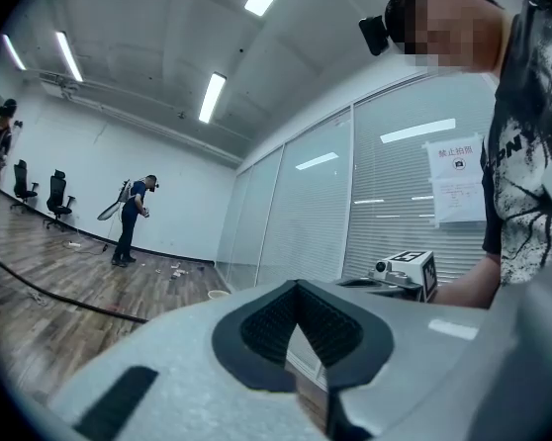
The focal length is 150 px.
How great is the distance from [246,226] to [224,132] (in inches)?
103.45

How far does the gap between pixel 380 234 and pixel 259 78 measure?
120.55 inches

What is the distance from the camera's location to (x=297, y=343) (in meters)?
1.04

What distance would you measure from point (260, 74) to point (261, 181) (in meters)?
1.95

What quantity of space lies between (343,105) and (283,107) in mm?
1735

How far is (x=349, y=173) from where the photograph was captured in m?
0.99

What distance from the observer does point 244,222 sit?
98.32 inches

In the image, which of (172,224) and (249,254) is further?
(172,224)

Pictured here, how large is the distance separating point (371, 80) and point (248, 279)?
266.4 centimetres

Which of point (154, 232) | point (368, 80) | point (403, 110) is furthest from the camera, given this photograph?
point (154, 232)

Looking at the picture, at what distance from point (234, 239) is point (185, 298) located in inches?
49.59

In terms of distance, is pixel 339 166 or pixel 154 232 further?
pixel 154 232

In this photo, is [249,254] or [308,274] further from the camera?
[249,254]

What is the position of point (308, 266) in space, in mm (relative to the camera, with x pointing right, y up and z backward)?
(252, -372, -1157)

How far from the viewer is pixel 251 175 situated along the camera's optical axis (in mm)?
2801

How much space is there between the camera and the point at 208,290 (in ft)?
7.29

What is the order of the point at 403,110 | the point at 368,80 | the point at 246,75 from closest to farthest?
the point at 403,110
the point at 368,80
the point at 246,75

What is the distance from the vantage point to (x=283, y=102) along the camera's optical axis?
2478mm

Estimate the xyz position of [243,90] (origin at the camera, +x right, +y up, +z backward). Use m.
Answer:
(-0.699, 2.525, -2.325)

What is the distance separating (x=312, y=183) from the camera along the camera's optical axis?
1323 mm

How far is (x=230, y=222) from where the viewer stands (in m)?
3.17

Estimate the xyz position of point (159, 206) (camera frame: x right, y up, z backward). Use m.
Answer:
(-2.732, 0.293, -3.091)

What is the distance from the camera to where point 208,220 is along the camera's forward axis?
11.886 ft
